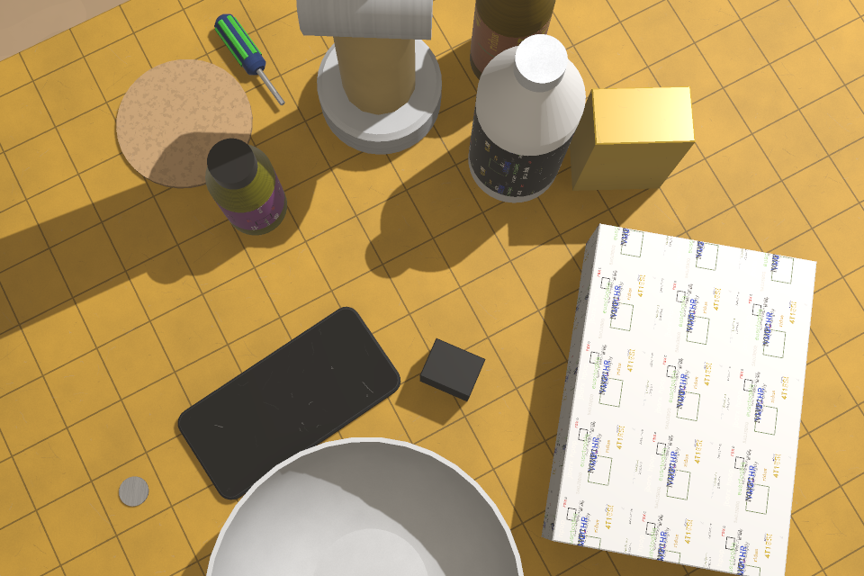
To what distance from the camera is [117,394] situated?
69.4cm

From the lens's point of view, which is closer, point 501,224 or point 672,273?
point 672,273

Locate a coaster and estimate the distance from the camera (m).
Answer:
[181, 120], 0.731 m

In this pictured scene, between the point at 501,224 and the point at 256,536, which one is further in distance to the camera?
the point at 501,224

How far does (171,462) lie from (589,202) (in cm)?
35.1

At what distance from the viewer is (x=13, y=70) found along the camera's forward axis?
0.742m

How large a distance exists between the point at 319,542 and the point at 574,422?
19.2cm

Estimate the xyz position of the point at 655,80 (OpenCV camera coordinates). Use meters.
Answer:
(0.169, -0.156, 0.746)

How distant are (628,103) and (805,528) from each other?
0.316 meters

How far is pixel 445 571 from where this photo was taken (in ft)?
2.181

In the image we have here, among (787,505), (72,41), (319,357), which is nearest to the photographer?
(787,505)

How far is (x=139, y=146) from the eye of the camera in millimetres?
727

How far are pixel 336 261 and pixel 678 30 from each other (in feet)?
1.033

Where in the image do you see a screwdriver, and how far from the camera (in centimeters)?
(244, 49), 72.9 centimeters

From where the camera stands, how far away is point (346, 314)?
69.9cm

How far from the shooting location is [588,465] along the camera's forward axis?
630 millimetres

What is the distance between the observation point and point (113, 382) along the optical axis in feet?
2.281

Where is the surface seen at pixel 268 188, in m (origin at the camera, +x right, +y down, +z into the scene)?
(-0.108, -0.066, 0.652)

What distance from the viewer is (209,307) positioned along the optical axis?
0.707 metres
